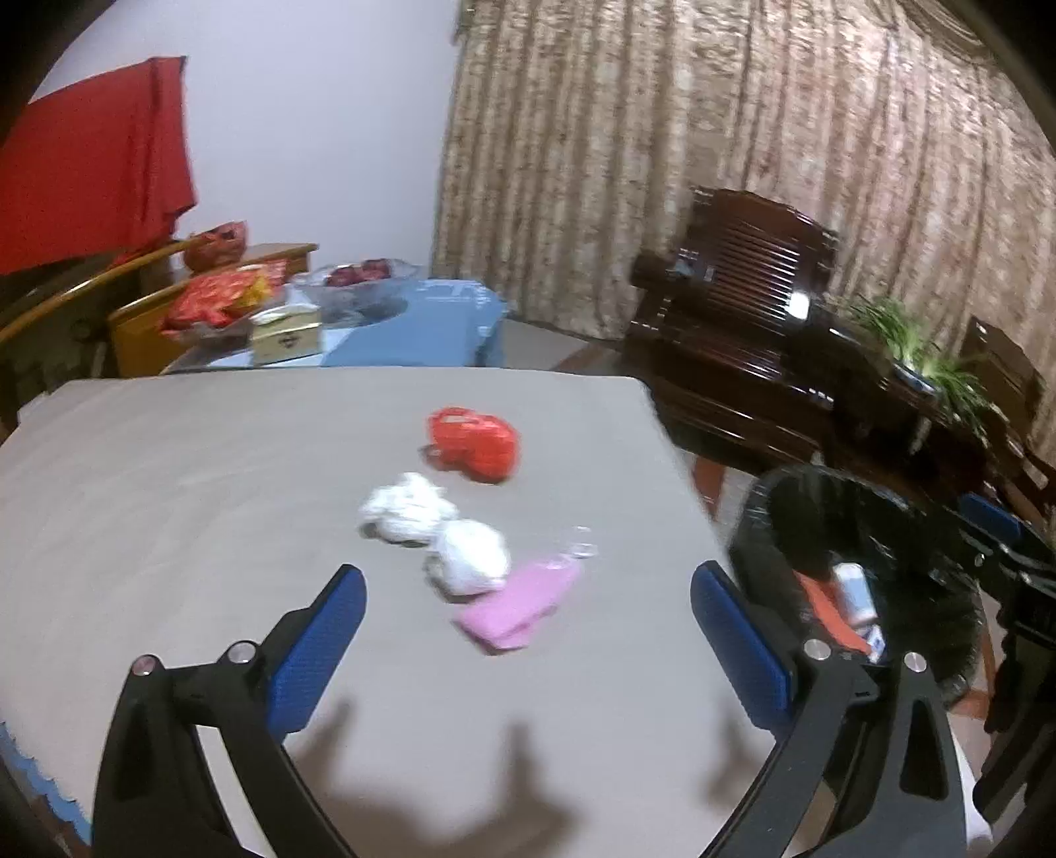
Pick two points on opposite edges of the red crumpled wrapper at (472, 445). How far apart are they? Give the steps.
Real span ≈ 8.8 cm
Opposite edges: (427, 434), (518, 457)
Span in the image = √((518 - 427)² + (457 - 434)²) = 94 px
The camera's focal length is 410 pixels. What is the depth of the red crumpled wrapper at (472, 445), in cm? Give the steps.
Distance from the camera = focal length · real span / span in the image = 410 · 8.8 / 94 = 38.4 cm
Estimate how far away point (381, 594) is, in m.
0.26
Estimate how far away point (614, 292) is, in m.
2.06
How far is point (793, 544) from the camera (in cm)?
39.8
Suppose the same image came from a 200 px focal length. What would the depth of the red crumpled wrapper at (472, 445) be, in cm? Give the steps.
Distance from the camera = focal length · real span / span in the image = 200 · 8.8 / 94 = 18.7 cm
